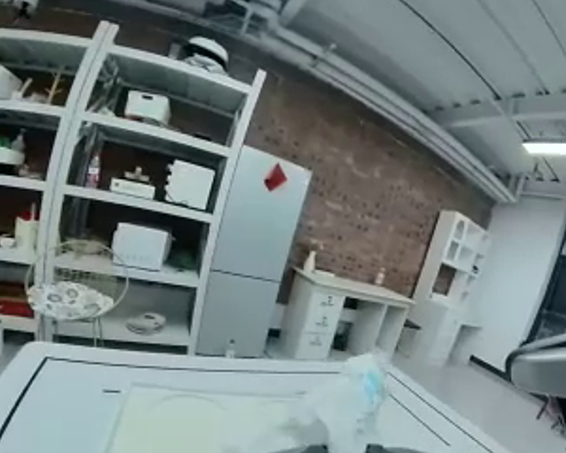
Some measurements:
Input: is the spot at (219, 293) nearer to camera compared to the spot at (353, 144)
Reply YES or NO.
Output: YES
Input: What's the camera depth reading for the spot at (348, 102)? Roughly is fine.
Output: 2.8 m
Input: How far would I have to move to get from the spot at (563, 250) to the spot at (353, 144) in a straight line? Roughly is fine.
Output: 3.2 m
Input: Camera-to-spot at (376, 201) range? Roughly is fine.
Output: 3.0 m
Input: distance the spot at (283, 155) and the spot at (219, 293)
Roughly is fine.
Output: 1.4 m
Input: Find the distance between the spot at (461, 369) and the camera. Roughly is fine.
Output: 2.9 m
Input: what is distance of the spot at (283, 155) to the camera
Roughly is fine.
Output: 2.6 m
